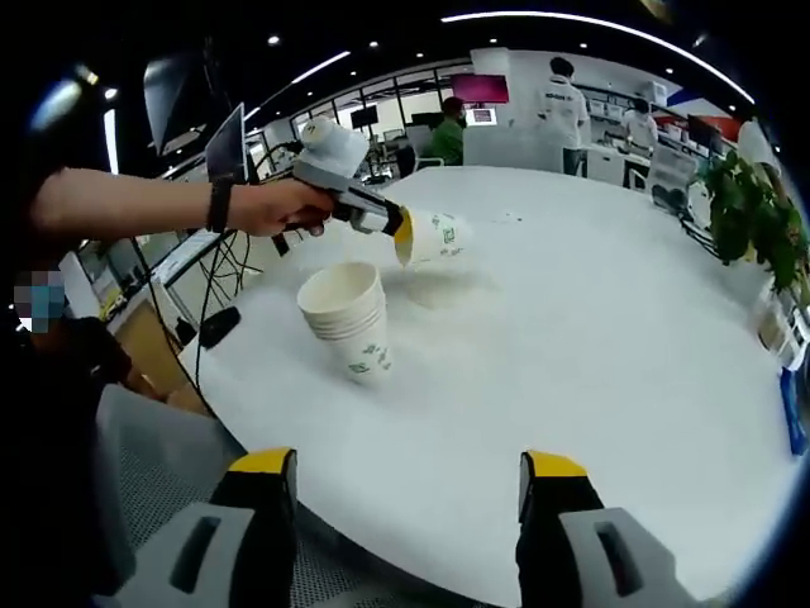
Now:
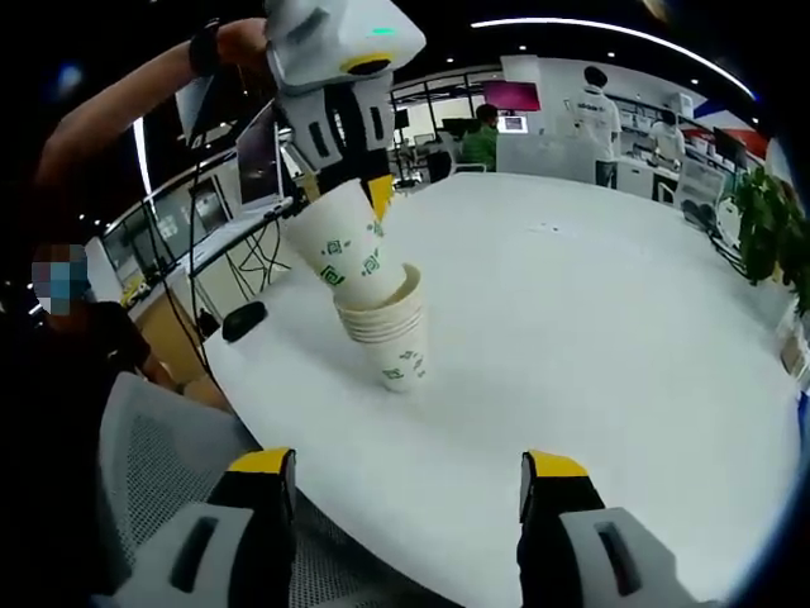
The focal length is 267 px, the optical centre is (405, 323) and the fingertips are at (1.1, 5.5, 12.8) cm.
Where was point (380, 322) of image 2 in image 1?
[343, 319]
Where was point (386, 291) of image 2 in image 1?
[347, 288]
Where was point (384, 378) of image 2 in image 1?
[351, 373]
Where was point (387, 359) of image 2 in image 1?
[352, 354]
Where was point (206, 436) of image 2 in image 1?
[192, 442]
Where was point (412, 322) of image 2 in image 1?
[373, 316]
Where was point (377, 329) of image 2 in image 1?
[341, 326]
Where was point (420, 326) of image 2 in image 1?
[382, 319]
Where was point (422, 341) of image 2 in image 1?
[384, 334]
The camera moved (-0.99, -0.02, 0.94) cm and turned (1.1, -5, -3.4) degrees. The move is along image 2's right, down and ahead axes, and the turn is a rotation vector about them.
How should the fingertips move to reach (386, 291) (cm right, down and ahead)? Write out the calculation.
Same point in image 1: (347, 288)
Lens distortion: too large to triangulate
Depth by eye ≈ 20.1 cm
Right of the camera = (x - centre x) · depth / focal length = (386 - 405) · 20.1 / 267 = -1.4 cm
Down from the camera = (y - centre y) · depth / focal length = (291 - 323) · 20.1 / 267 = -2.4 cm
Offset = (right, down, depth) - fingertips = (-1.4, -2.4, 20.1) - (1.1, 5.5, 12.8) = (-2.5, -7.9, 7.3) cm
Between the fingers? no
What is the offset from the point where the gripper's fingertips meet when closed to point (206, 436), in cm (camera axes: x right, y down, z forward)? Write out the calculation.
Same point in image 1: (192, 442)
Lens distortion: too large to triangulate
Depth by eye ≈ 22.1 cm
Right of the camera ≈ -22.7 cm
Down from the camera ≈ 12.9 cm
Offset = (right, down, depth) - fingertips = (-22.7, 12.9, 22.1) - (1.1, 5.5, 12.8) = (-23.8, 7.4, 9.3) cm
Between the fingers? no
